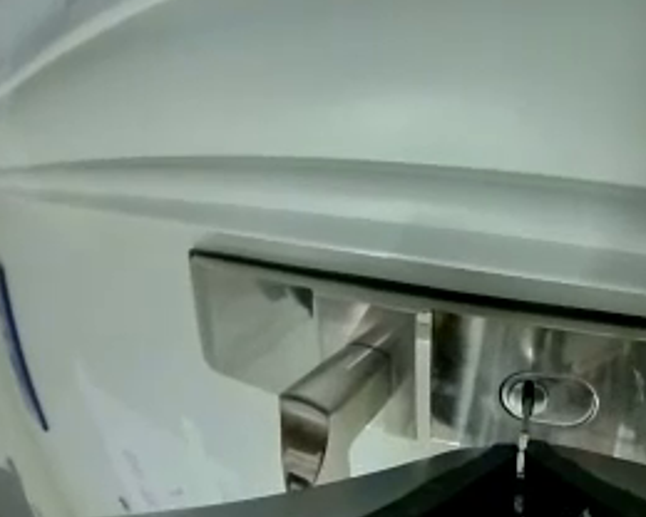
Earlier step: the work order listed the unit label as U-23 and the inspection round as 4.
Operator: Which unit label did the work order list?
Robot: U-23
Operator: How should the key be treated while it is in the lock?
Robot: Turn it gently, without bending it.
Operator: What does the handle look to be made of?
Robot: It looks like shiny, silver-coloured metal.
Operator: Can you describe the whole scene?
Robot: A close view shows a pale surface with a shiny handle and a plate holding a lock. Something thin is at the lock, and dark gripper parts show along the bottom edge. There is also a narrow dark blue strip at the far left.
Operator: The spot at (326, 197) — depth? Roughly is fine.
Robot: approximately 0.13 metres
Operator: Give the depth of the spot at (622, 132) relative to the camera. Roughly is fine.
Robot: approximately 0.07 metres
